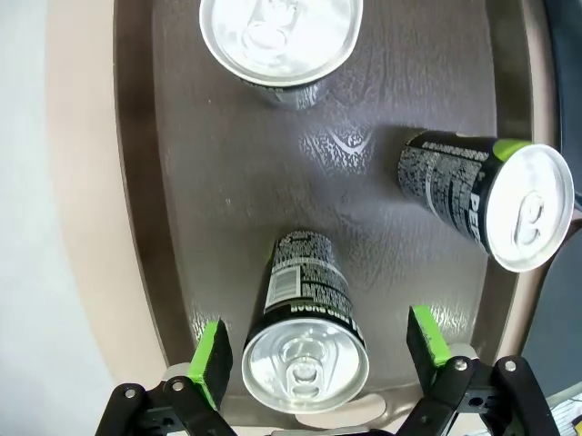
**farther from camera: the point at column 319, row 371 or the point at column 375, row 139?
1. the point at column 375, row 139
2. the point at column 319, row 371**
1

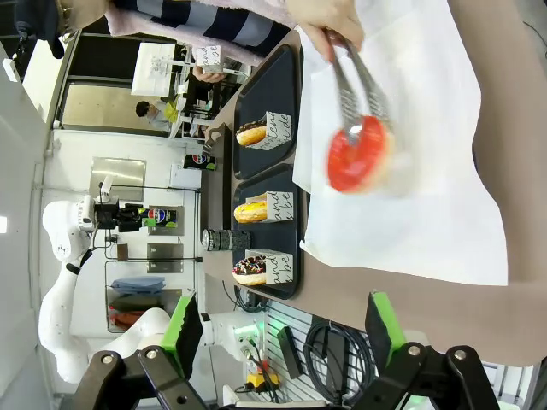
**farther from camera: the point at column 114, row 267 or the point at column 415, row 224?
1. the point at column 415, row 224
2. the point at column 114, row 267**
2

